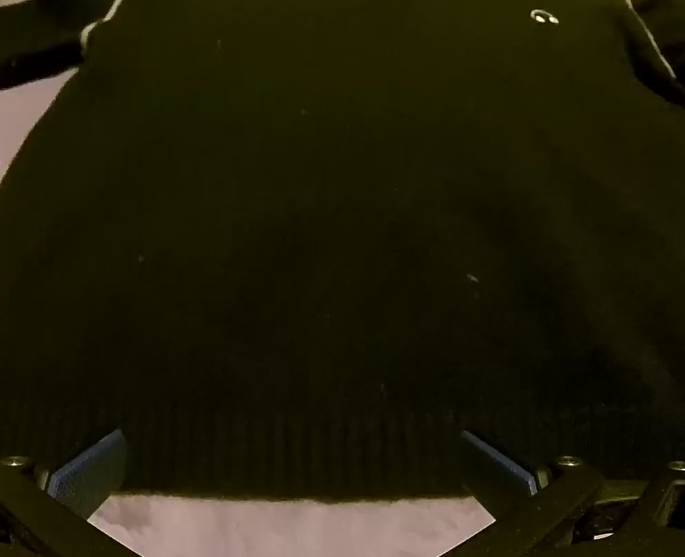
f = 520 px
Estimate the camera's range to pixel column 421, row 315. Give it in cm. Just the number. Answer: 24.3
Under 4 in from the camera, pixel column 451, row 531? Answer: Nope.
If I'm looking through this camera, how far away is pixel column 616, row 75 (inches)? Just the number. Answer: 16.3
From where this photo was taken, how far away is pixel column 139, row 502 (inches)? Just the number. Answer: 7.8
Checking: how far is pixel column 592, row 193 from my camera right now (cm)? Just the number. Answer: 29.8
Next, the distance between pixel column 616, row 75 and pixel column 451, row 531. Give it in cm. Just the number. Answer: 42.3
